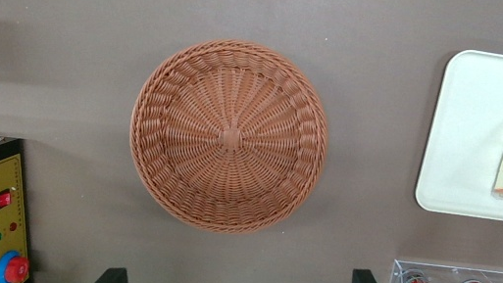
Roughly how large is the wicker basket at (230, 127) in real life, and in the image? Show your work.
True size ≈ 29.1 cm
Edges: (130, 136), (326, 136)
Size in the image = 326 - 130 = 196 px
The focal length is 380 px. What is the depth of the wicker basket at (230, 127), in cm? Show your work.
Depth = focal length × true size / size in the image = 380 × 29.1 / 196 = 56.4 cm
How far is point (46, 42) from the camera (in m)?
0.587
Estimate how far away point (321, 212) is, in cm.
65.1
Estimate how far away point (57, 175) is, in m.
0.640
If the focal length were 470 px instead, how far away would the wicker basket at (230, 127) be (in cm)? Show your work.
Depth = focal length × true size / size in the image = 470 × 29.1 / 196 = 69.8 cm
